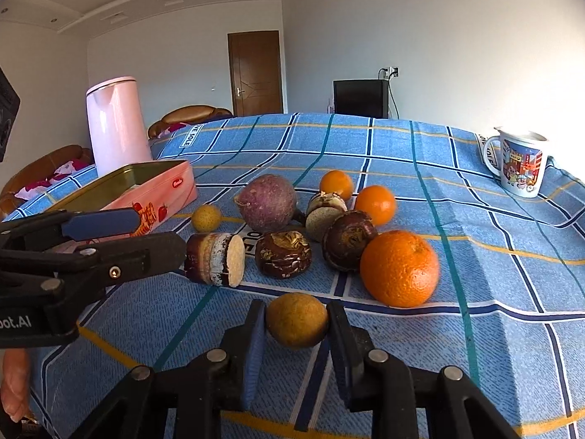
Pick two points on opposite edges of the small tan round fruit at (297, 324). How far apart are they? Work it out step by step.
True size ≈ 2.5 cm
Opposite edges: (297, 292), (297, 349)
Size in the image = 349 − 292 = 57 px
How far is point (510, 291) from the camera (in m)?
0.130
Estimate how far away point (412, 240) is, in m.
0.131
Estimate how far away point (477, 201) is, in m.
0.247
